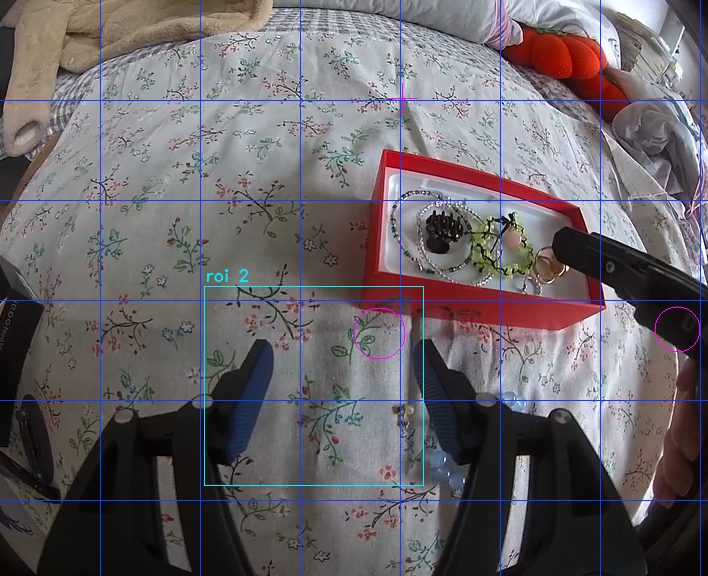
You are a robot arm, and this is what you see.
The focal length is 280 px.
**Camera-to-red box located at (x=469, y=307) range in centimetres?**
16.4 cm

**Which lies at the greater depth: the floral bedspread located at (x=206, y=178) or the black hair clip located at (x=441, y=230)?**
The floral bedspread

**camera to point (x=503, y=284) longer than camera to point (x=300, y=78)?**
Nope

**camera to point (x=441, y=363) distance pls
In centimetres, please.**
9.9 cm

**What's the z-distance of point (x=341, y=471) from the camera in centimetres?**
14.4 cm

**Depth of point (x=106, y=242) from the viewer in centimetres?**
16.5 cm

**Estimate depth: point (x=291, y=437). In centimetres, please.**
14.9 cm

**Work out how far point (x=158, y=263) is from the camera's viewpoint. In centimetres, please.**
17.1 cm

